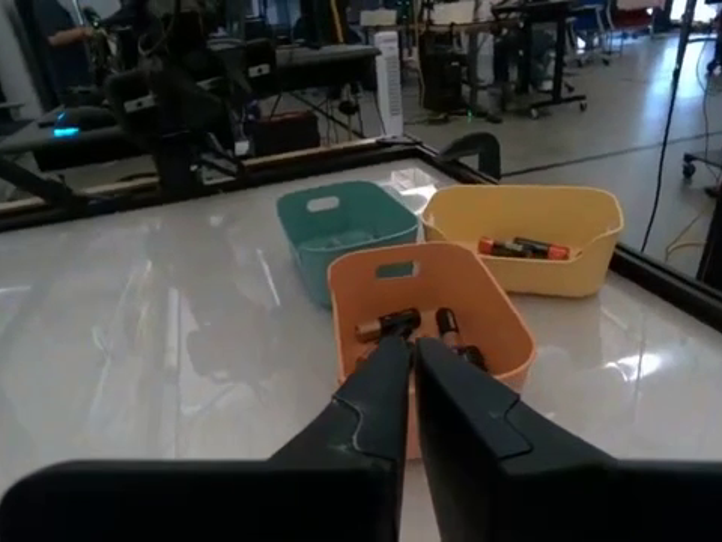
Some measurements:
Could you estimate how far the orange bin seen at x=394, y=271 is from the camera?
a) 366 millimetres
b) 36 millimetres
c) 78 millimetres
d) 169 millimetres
a

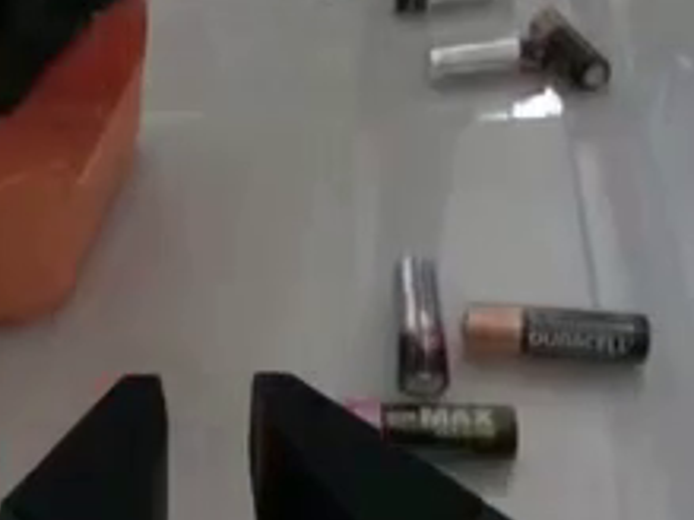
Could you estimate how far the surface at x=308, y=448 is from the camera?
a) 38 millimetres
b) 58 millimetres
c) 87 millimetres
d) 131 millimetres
c

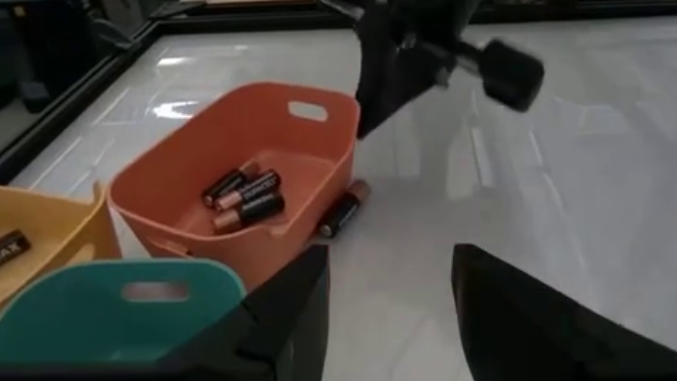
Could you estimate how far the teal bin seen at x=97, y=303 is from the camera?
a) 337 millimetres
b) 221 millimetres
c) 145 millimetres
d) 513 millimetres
b

